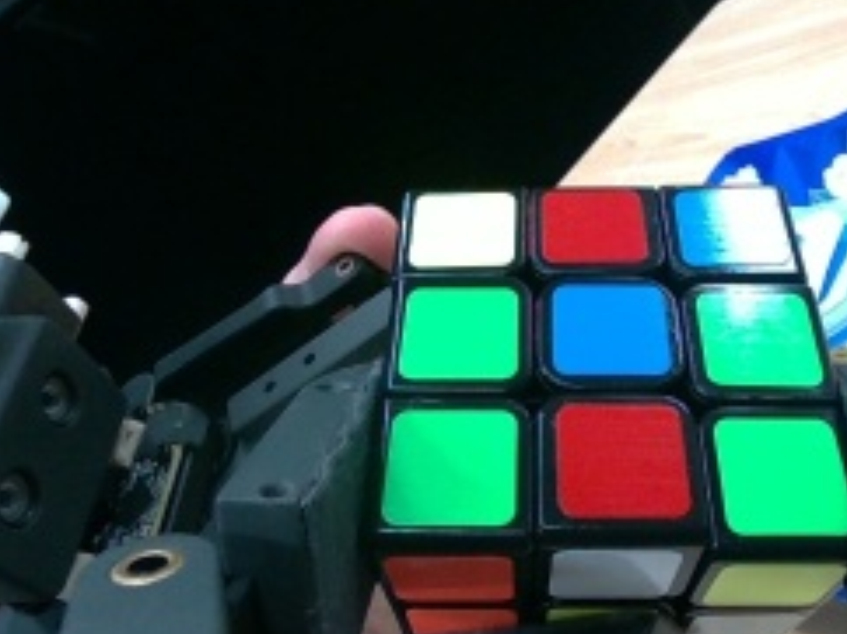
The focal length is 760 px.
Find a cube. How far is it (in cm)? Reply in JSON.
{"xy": [614, 334], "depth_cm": 9.4}
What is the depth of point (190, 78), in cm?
97.3
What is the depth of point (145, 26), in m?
0.93
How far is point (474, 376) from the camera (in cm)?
10.7
